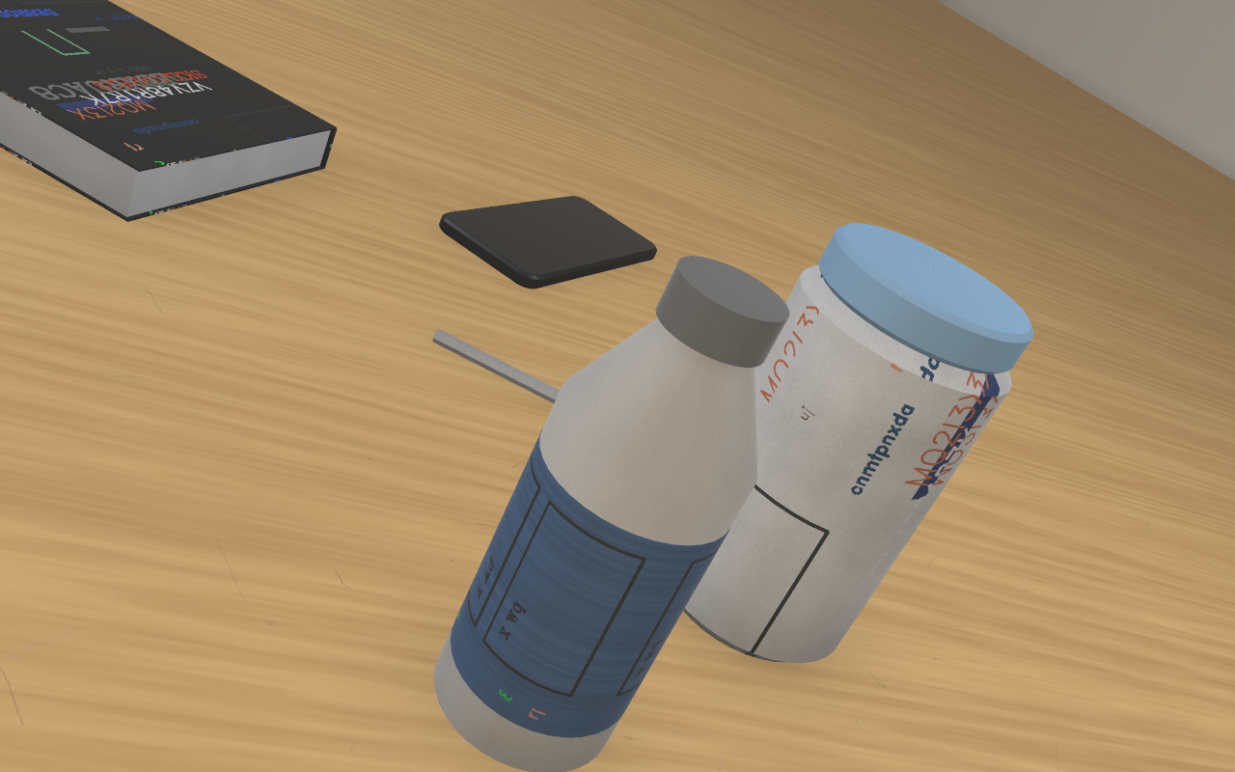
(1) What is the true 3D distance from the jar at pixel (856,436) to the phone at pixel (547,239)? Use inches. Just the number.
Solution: 12.5
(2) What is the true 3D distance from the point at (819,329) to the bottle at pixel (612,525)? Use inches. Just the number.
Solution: 4.4
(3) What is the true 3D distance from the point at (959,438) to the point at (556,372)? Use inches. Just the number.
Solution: 8.4
